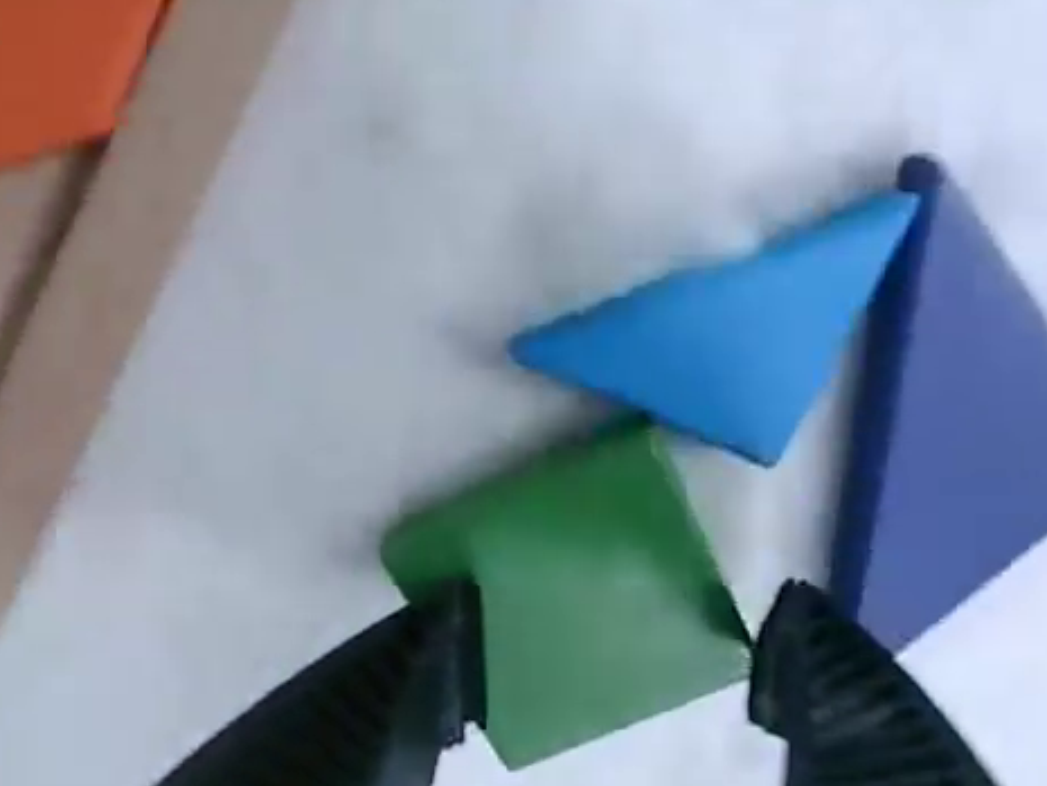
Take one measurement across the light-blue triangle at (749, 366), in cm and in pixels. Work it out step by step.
True size ≈ 2.3 cm
Endpoints: (710, 264), (782, 451)
Apparent size = √((782 - 710)² + (451 - 264)²) = 200 px
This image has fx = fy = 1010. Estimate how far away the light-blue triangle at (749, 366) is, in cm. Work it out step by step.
Depth = focal length · true size / apparent size = 1010 · 2.3 / 200 = 11.6 cm
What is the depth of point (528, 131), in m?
0.110
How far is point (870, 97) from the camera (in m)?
0.113
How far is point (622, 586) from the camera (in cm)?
11.8
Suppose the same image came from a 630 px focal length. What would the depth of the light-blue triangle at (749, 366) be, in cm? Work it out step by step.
Depth = focal length · true size / apparent size = 630 · 2.3 / 200 = 7.2 cm
